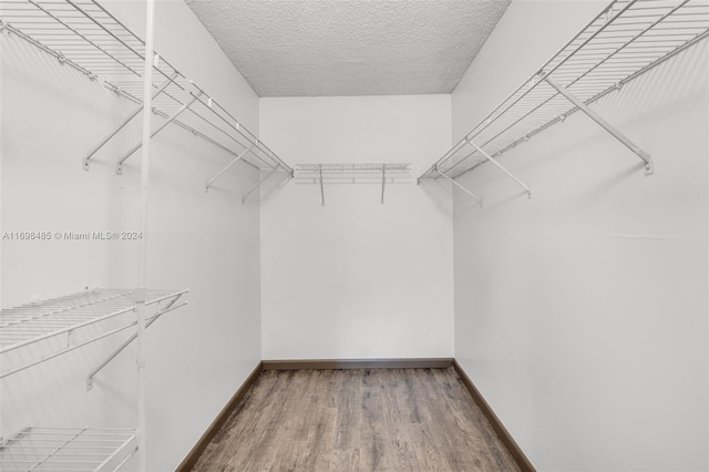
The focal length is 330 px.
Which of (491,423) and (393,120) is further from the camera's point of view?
(393,120)

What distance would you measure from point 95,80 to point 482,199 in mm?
2080

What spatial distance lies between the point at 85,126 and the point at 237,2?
112 centimetres

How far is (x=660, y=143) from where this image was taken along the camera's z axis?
89cm

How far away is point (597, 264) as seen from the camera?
114 centimetres

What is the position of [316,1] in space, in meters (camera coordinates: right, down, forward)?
(-0.20, -1.23, 1.72)

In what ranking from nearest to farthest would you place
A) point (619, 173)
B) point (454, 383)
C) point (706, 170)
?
point (706, 170), point (619, 173), point (454, 383)

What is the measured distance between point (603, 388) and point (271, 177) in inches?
104

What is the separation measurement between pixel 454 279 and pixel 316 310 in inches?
49.4

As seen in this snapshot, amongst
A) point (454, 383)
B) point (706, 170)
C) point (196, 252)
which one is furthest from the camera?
point (454, 383)

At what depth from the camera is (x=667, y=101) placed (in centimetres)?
87

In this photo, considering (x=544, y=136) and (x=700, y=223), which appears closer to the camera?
(x=700, y=223)

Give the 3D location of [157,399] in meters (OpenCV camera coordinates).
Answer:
(-0.88, 0.73, 1.47)

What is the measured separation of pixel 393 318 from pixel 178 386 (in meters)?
1.77

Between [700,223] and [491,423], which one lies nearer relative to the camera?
[700,223]

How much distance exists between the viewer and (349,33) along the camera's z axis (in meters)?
2.00

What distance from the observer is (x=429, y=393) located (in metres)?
2.43

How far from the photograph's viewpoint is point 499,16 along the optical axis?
1.86 meters

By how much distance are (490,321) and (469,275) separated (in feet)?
1.56

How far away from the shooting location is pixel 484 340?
7.17 ft

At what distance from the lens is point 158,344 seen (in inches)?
57.5

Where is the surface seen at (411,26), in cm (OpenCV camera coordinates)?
(34, -125, 194)

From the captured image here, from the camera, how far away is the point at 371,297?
292cm
